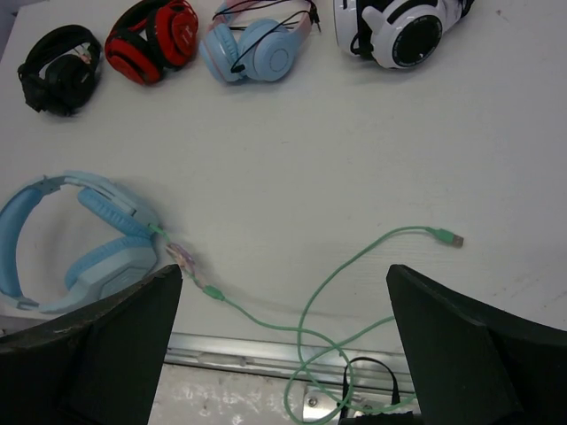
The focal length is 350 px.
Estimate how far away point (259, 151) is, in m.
0.510
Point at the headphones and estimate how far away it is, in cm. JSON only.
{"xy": [66, 88], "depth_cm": 60.4}
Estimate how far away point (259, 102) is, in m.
0.536
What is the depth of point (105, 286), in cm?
44.0
